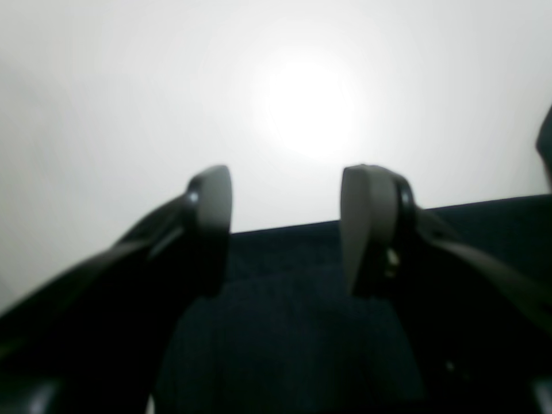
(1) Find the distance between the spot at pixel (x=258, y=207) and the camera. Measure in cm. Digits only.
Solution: 22.5
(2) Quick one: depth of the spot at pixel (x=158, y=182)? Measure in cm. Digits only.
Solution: 24.3
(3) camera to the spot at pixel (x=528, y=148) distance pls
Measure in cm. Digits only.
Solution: 20.0
